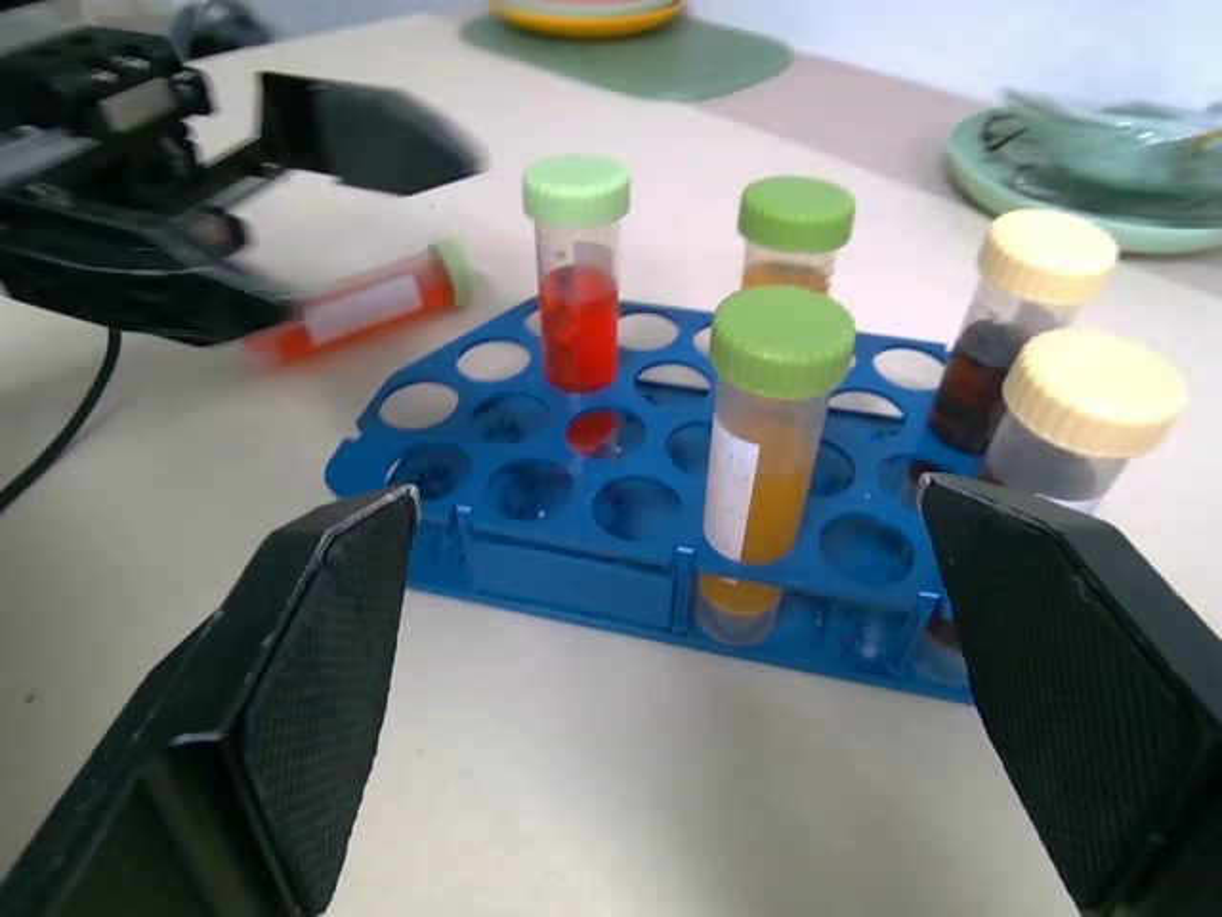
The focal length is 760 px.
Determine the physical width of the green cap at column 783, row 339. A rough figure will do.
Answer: I'd say 3 cm.
